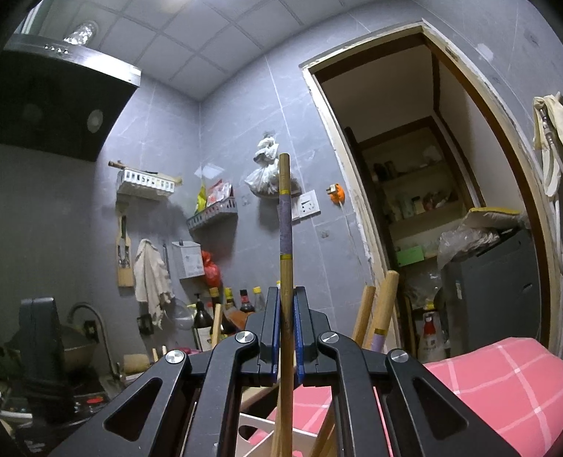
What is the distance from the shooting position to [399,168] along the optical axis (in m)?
1.85

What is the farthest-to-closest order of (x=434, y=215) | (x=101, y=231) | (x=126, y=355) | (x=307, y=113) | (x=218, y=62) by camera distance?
1. (x=434, y=215)
2. (x=218, y=62)
3. (x=307, y=113)
4. (x=101, y=231)
5. (x=126, y=355)

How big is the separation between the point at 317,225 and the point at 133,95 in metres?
1.24

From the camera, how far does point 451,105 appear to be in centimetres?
110.8

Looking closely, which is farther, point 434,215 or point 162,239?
point 434,215

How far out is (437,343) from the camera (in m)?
1.18

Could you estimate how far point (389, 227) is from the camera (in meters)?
1.85

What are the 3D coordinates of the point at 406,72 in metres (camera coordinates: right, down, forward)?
(0.938, -1.185, 1.202)

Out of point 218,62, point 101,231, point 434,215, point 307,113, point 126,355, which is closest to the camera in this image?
point 126,355

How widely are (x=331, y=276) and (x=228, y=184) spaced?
0.64m

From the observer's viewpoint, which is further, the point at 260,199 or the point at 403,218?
the point at 403,218

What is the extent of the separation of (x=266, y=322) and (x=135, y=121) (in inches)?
49.81

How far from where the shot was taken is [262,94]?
105.3 centimetres

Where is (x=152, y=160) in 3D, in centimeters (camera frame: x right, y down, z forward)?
(-64.4, -34.7, 96.4)

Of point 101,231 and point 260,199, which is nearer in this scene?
point 101,231

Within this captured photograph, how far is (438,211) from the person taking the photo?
1633 millimetres

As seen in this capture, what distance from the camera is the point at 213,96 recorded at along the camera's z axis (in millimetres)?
1310

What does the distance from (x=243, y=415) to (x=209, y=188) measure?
1132mm

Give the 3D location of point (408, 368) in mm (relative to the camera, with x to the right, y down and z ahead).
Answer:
(43, 48, 57)

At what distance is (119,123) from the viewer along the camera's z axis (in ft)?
2.67

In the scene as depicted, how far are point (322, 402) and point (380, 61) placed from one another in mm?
1755

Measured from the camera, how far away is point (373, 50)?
32.08 inches

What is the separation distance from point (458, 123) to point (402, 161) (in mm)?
718
